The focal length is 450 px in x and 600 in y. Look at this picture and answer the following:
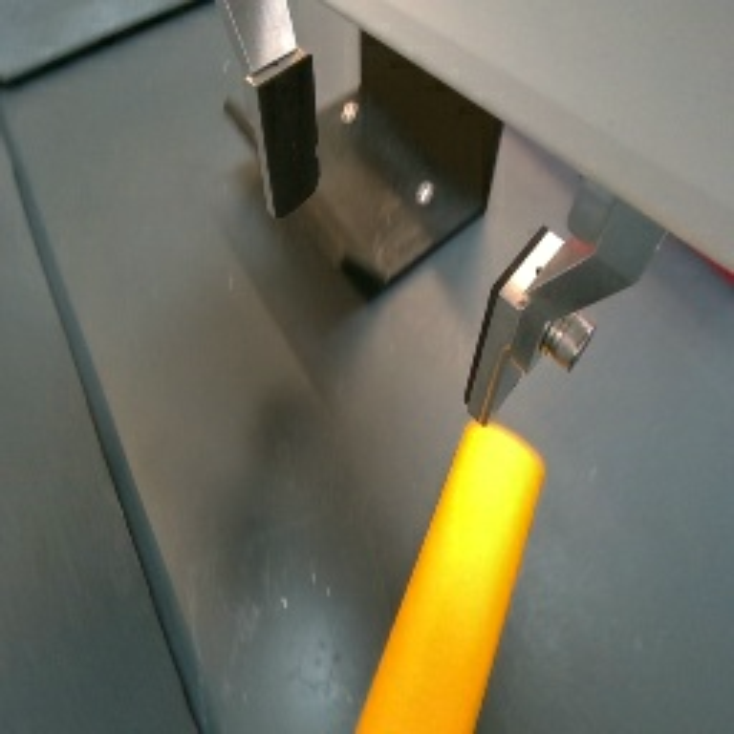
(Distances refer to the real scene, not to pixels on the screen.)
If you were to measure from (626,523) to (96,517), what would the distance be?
0.22m

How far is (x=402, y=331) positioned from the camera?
0.772 feet

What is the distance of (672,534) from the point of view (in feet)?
0.61

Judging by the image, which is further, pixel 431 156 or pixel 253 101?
pixel 431 156

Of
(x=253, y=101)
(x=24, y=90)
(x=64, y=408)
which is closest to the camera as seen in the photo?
(x=253, y=101)

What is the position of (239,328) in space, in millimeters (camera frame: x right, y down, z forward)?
(-64, -15, 240)

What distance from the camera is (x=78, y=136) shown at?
0.32 meters

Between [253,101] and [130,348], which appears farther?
[130,348]

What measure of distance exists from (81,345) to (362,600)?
0.18 meters

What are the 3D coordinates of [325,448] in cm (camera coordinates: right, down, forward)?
(-1.5, 2.9, 20.9)

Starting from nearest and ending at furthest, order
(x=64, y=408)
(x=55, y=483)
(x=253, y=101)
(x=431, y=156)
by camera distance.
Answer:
(x=253, y=101)
(x=55, y=483)
(x=64, y=408)
(x=431, y=156)

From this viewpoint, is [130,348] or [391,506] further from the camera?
[130,348]

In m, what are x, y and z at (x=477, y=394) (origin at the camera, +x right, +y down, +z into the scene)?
(0.036, 0.006, 0.138)

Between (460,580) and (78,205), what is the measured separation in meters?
0.29

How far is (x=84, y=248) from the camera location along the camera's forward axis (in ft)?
0.89

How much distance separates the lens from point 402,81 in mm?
276

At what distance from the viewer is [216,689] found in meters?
0.17

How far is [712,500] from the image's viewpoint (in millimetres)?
191

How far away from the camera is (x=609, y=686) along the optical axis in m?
0.16

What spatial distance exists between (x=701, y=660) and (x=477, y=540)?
0.09 m

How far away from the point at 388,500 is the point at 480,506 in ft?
0.15

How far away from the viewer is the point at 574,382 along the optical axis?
0.718 ft

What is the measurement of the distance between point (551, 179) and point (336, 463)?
0.20 metres
